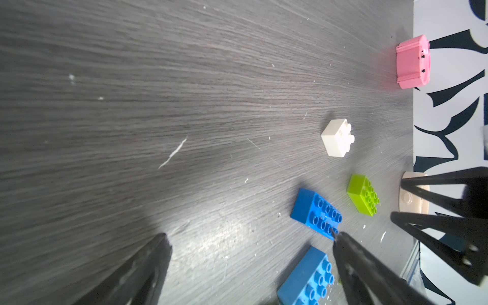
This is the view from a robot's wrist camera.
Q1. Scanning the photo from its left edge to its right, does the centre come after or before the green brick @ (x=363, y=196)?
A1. before

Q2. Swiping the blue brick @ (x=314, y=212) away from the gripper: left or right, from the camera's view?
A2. right

